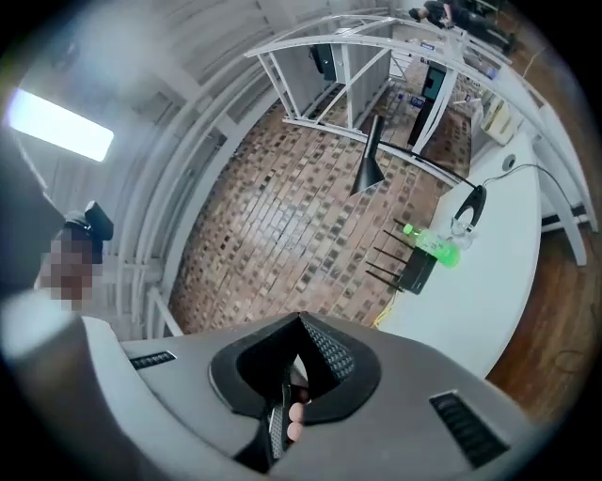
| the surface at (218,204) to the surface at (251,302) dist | 0.902 m |
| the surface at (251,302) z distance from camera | 0.956 m |
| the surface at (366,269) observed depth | 0.760 m |
